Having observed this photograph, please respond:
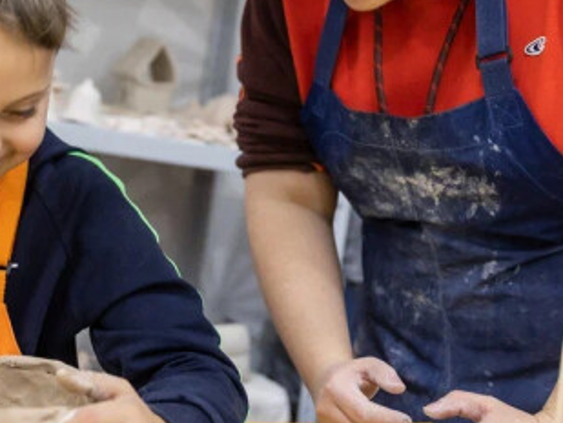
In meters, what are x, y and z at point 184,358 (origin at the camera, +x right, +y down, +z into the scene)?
(-0.09, 0.13, 1.03)

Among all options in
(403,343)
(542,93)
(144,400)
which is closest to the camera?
(144,400)

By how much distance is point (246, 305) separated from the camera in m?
2.97

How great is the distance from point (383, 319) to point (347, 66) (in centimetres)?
31

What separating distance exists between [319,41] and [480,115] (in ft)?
0.68

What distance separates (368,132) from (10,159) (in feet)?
1.40

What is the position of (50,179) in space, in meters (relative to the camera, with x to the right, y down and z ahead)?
(-0.23, -0.03, 1.11)

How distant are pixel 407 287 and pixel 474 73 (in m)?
0.27

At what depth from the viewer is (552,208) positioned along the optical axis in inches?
48.8

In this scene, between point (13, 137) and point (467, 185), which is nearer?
point (13, 137)

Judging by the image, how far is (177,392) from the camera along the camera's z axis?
3.07ft

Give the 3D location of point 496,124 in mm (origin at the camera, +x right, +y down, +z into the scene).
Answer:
(213, -88, 1196)

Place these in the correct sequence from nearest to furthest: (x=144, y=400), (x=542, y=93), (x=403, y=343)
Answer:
(x=144, y=400) → (x=542, y=93) → (x=403, y=343)

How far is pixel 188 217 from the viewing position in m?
2.94

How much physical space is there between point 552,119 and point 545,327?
0.76ft

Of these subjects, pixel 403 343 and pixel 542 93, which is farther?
pixel 403 343

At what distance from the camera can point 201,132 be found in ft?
7.90

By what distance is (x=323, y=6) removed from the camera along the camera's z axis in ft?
4.27

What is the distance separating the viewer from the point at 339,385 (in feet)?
3.66

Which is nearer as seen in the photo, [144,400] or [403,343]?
[144,400]

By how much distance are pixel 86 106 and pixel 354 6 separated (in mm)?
1193

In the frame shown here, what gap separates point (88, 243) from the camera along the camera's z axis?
3.64ft

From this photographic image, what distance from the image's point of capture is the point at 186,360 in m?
1.02
